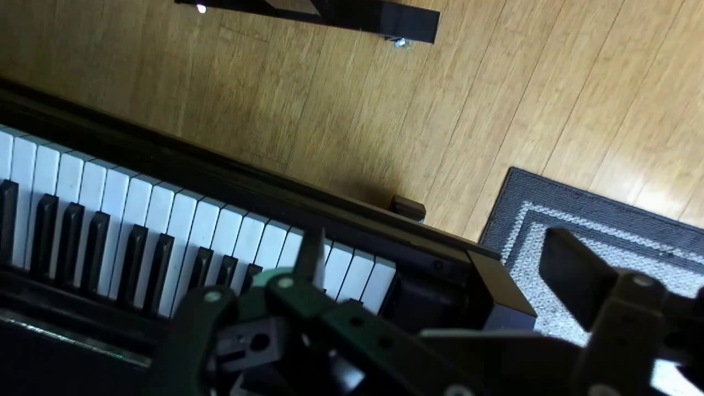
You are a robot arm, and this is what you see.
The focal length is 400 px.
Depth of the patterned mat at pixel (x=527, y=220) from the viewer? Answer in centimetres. about 113.3 centimetres
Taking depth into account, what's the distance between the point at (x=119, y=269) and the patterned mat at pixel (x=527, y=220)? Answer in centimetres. about 101.9 centimetres
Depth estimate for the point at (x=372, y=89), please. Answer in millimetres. about 1076 millimetres
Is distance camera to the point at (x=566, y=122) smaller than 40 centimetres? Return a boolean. false
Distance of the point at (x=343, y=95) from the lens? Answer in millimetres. about 1087 millimetres
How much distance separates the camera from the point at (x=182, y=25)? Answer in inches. about 42.0 inches
